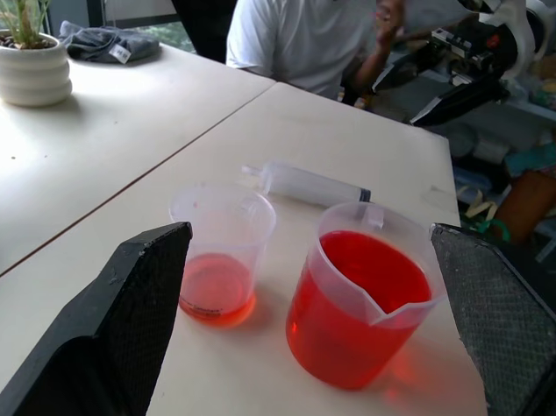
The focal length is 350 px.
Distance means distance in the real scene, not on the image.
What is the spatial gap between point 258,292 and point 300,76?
2.853 feet

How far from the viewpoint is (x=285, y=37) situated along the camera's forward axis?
3.143 feet

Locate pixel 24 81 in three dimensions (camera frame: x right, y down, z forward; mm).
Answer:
(-329, -164, 444)

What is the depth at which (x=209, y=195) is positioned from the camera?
26.9 cm

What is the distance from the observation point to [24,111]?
1.506 feet

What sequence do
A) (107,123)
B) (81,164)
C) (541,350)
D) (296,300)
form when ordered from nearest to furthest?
(541,350) < (296,300) < (81,164) < (107,123)

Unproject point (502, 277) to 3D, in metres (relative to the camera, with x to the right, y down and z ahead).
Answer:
(0.045, 0.014, 0.068)

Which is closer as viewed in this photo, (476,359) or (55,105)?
(476,359)

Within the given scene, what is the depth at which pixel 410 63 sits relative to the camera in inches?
13.42

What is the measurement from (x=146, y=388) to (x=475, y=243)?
0.08 meters

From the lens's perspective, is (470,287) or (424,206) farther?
(424,206)

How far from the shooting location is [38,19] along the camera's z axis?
1.466 feet

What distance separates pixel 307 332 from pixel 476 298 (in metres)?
0.17

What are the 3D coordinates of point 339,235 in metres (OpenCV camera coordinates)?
(0.046, 0.020, 0.259)

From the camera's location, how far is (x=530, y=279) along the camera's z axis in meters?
0.06

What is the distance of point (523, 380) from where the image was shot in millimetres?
62

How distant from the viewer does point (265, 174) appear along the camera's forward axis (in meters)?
0.42

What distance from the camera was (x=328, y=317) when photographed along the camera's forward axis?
0.701 ft

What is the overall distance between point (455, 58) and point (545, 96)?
1.27 meters

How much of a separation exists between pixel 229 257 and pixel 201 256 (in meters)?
0.02

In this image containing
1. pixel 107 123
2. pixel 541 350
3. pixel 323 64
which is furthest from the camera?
pixel 323 64

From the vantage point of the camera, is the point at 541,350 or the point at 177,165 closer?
the point at 541,350

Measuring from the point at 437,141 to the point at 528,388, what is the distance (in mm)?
695
